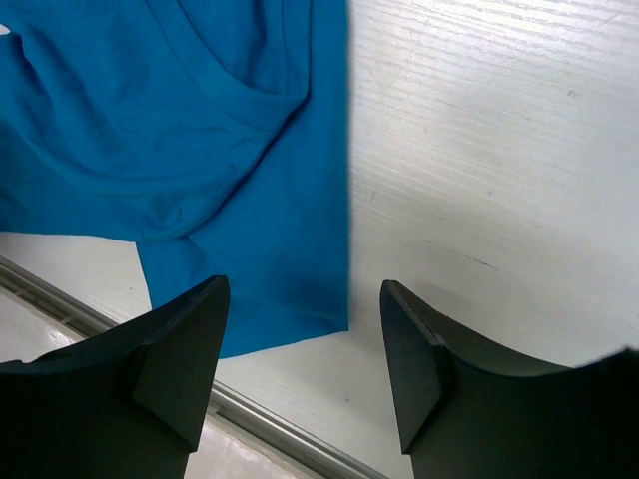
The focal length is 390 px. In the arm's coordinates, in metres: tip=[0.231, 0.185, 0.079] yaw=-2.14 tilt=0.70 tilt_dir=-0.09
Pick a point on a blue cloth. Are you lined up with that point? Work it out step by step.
Blue cloth: pixel (176, 127)
Going straight down, the gripper lands at: (354, 245)
Error right in the image ≈ -0.095 m
Error up in the image ≈ 0.060 m
Image right, in the arm's axes = (cos(yaw), sin(yaw)) = (cos(-2.14), sin(-2.14)) = (-0.539, -0.842)
Image up, in the arm's axes = (-sin(yaw), cos(yaw)) = (0.842, -0.539)
Move = error right · image right + error up · image up = -0.095 · (-0.539, -0.842) + 0.060 · (0.842, -0.539) = (0.102, 0.048) m
Goal = tip + move = (0.231, 0.185) + (0.102, 0.048) = (0.333, 0.233) m
Distance to move = √(0.102² + 0.048²) = 0.113 m
Lined up (within 0.02 m)? 0.113 ≥ 0.02, so no
